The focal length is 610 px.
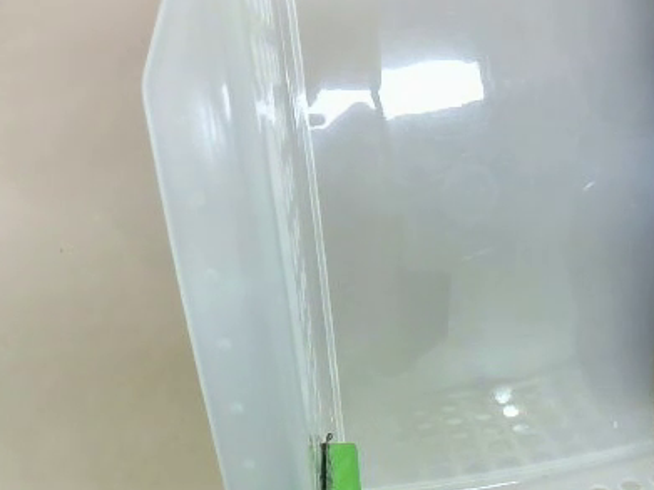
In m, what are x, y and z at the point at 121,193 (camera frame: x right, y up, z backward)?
(-0.067, 0.018, -0.189)

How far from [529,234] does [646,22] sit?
0.273ft

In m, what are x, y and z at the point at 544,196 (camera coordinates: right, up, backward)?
(0.071, 0.017, -0.190)

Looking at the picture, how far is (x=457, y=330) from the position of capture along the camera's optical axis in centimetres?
20.2

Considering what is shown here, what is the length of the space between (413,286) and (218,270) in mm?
127

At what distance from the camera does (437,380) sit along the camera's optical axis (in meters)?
0.207

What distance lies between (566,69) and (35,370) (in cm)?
21.6

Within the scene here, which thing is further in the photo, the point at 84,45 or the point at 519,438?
the point at 519,438

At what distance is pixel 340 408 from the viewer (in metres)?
0.208

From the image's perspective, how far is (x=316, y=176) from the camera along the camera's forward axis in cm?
18.7

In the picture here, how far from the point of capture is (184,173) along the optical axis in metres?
0.073

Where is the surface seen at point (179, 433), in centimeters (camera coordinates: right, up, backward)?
(-5.5, -7.0, -21.3)

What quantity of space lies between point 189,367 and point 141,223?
0.174 ft

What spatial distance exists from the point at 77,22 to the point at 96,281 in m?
0.088

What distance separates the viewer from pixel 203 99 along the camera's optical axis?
7.3 cm

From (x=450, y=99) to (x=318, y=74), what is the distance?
41 mm

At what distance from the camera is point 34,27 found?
0.176m

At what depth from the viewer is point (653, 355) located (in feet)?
0.684

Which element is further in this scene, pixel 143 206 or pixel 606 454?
pixel 606 454

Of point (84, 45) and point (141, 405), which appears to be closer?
point (84, 45)

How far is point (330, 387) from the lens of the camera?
199 mm
